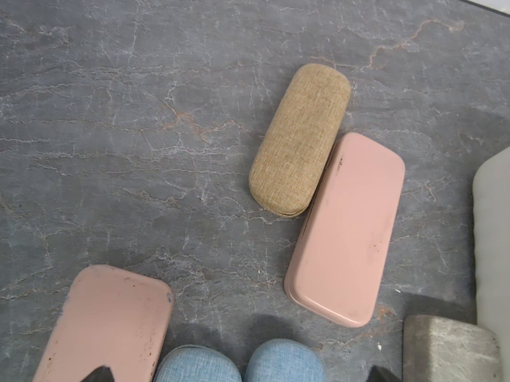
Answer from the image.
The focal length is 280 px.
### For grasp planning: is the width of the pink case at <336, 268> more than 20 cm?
nope

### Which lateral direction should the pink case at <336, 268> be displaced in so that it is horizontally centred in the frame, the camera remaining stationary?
left

